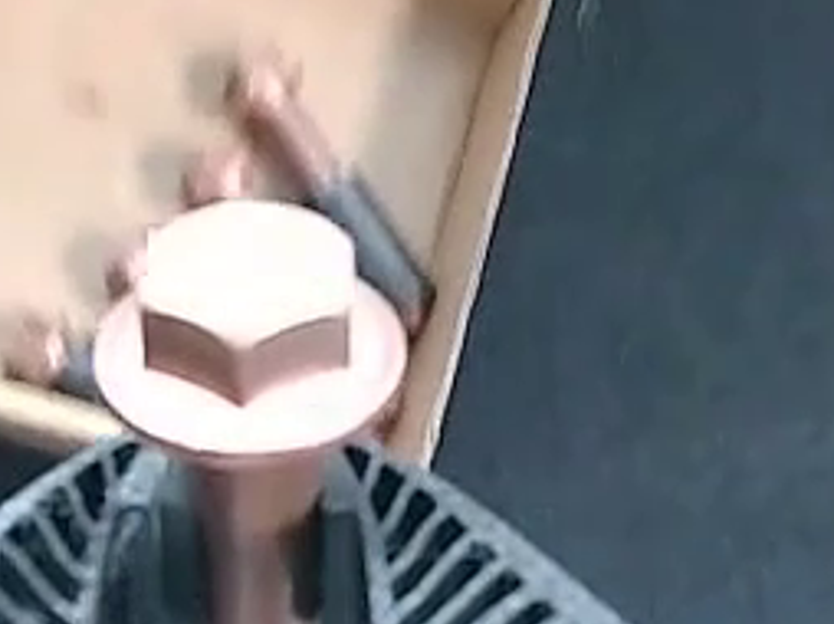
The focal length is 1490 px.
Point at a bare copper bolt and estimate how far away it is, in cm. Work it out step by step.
Position in the image: (267, 110)
Opposite edges: (241, 63), (432, 301)
Apparent size = sqrt((432 - 241)**2 + (301 - 63)**2) = 305 px
True size ~ 7.6 cm
Distance = focal length * true size / apparent size = 1490 * 7.6 / 305 = 37.1 cm
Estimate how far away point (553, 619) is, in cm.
10.4
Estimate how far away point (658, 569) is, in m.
0.357
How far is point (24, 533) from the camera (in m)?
0.115
